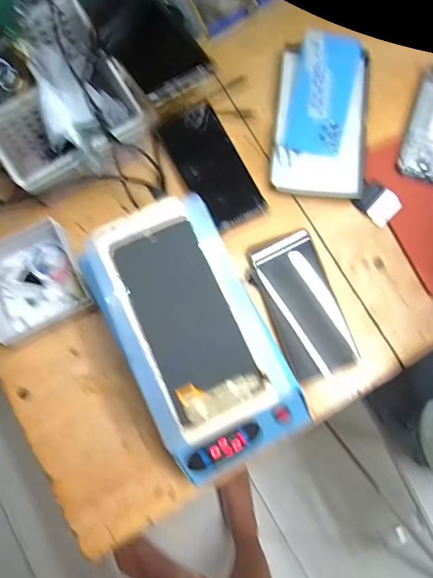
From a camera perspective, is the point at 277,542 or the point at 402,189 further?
the point at 277,542

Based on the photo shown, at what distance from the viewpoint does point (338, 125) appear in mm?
492

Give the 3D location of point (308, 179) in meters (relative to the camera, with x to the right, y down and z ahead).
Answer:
(0.110, -0.131, 0.487)

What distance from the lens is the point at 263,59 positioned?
19.95 inches

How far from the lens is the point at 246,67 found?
1.665ft

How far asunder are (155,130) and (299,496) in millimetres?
1034

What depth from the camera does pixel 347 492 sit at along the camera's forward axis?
1.075 metres

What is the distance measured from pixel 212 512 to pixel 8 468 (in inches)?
22.83

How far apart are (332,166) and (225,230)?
0.151 meters

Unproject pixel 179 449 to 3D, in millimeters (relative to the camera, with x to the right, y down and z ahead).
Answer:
(-34, 147, 371)

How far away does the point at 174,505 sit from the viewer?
0.424 meters

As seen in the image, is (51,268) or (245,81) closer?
(51,268)

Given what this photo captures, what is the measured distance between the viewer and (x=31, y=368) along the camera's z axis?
0.444 metres

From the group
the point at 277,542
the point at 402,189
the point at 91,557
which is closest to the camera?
the point at 91,557

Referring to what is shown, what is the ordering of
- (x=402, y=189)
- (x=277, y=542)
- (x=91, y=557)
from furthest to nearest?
(x=277, y=542), (x=402, y=189), (x=91, y=557)

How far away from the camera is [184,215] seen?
1.135 ft

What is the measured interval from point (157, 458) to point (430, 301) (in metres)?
0.352

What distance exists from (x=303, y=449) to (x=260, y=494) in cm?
17.4

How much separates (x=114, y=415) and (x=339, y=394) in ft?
0.819

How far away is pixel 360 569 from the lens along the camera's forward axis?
3.341 feet

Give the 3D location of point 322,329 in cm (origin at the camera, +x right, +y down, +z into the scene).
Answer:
(12.2, 4.7, 46.6)

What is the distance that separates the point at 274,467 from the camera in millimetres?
1144

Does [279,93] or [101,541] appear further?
[279,93]
